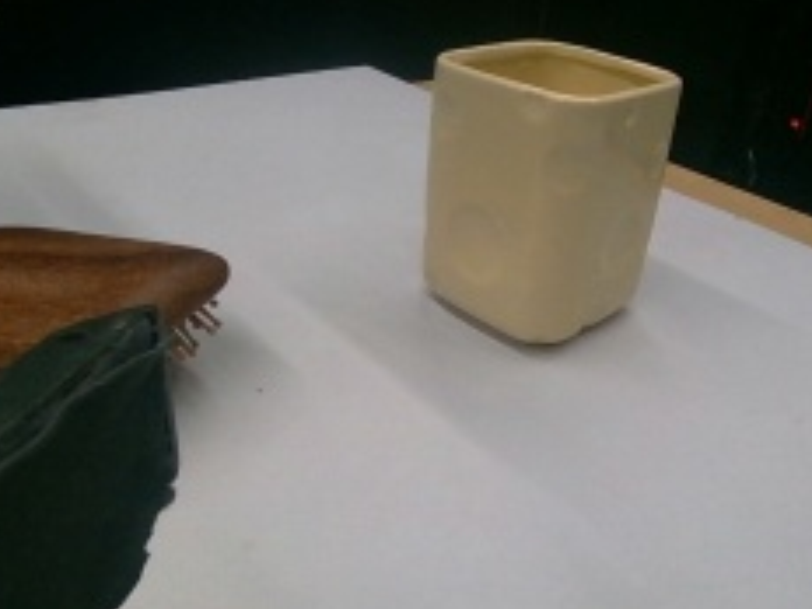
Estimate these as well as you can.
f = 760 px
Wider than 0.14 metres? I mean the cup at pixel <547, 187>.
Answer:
Nope.
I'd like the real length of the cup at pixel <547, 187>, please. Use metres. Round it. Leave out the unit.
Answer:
0.14
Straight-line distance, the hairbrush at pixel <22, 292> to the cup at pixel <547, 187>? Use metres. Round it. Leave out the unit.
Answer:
0.18
